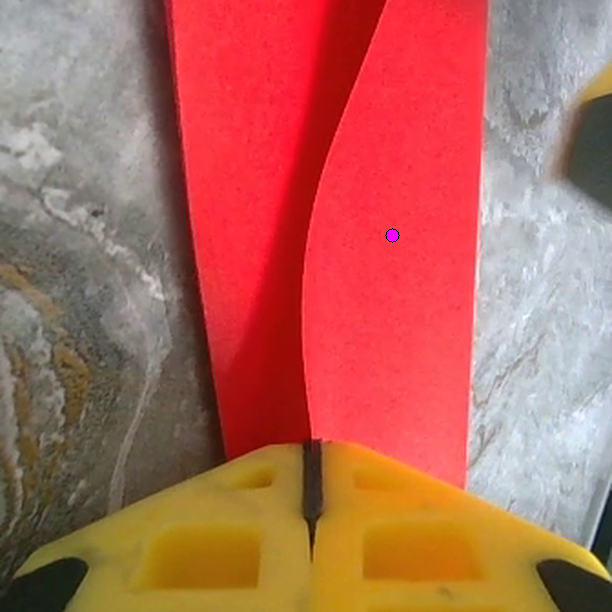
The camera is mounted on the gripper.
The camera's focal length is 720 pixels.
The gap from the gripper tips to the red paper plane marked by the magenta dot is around 3.7 cm.
